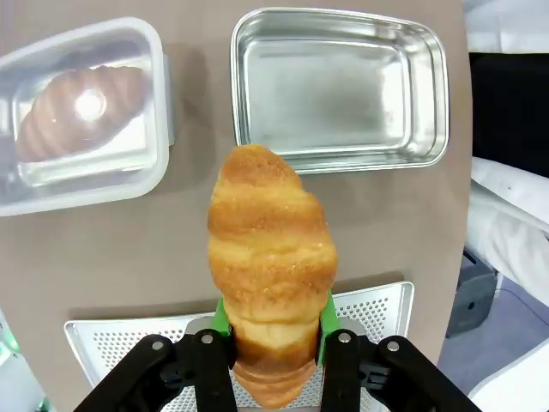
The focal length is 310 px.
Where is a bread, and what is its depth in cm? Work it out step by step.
Position in the image: (270, 249)
Edges: (212, 275), (335, 278)
Span in the image = √((335 - 212)² + (278 - 275)²) = 123 px
Real span ≈ 4.6 cm
Depth = focal length · real span / span in the image = 310 · 4.6 / 123 = 11.6 cm
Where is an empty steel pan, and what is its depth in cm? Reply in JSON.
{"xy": [339, 85], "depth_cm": 26.9}
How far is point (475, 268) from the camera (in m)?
1.036
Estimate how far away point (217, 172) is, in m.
0.274
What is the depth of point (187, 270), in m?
0.294
